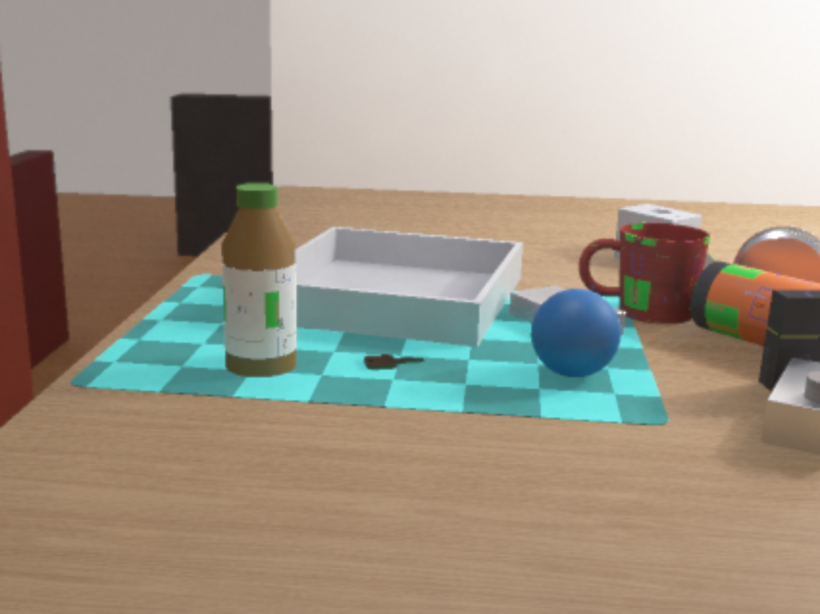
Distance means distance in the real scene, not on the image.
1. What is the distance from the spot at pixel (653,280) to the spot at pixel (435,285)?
8.4 in.
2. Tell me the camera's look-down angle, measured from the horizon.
17°.
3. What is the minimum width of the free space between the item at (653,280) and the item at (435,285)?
2.6 in.
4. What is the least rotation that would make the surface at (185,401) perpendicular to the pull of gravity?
1°.
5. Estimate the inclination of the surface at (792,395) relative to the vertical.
88°.
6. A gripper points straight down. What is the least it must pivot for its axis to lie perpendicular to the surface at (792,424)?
90°.
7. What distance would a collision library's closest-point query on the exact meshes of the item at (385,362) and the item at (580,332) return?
3.3 in.
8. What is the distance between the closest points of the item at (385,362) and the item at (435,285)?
1.8 in.
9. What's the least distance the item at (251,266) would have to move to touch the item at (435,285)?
2.8 in.
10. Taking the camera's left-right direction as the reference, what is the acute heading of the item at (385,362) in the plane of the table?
14°.
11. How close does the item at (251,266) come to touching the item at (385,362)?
2.0 in.
